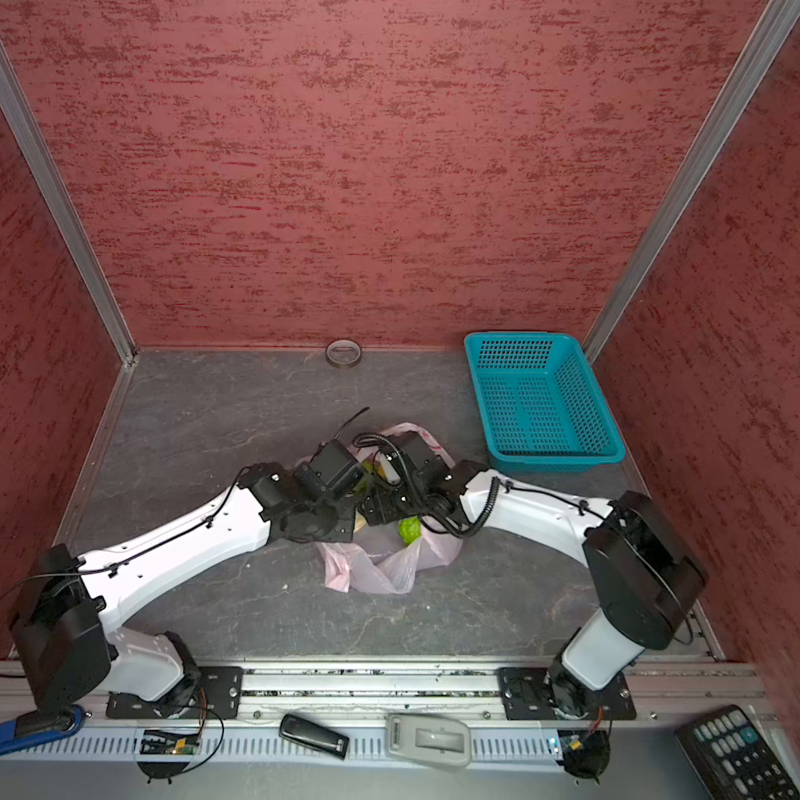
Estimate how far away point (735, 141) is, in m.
0.84
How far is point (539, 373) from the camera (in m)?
1.18
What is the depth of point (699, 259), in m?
0.91
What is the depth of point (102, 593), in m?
0.42
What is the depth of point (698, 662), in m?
0.81
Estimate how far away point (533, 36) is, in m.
0.75
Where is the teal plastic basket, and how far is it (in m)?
(543, 407), 1.130 m
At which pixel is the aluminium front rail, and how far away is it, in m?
(313, 693), 0.765 m
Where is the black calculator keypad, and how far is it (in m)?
(727, 751), 0.691 m
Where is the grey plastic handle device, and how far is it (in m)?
(445, 741), 0.694 m
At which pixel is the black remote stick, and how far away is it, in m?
(293, 728), 0.689 m
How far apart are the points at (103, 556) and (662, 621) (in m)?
0.53
